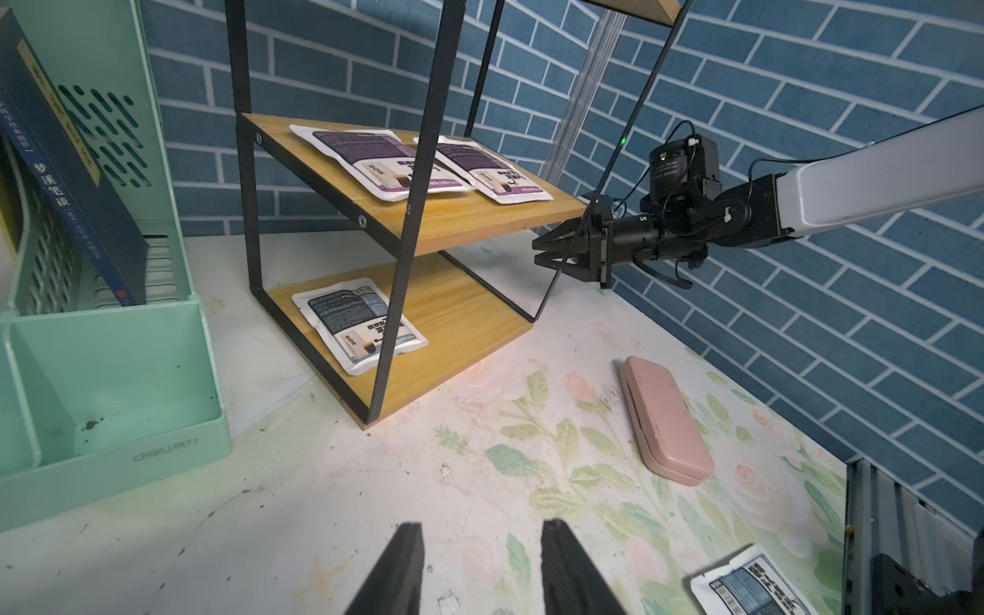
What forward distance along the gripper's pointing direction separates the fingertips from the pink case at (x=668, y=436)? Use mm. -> roughly 225mm
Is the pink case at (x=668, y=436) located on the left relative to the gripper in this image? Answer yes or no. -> no
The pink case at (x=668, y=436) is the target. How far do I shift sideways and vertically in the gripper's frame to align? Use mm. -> right 205mm / down 181mm
